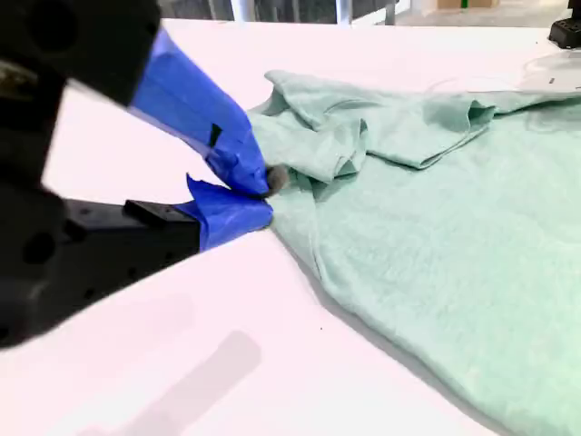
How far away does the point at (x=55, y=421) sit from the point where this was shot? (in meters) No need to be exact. 0.18
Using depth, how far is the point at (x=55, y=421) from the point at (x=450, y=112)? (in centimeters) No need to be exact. 38
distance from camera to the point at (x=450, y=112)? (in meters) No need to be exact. 0.34
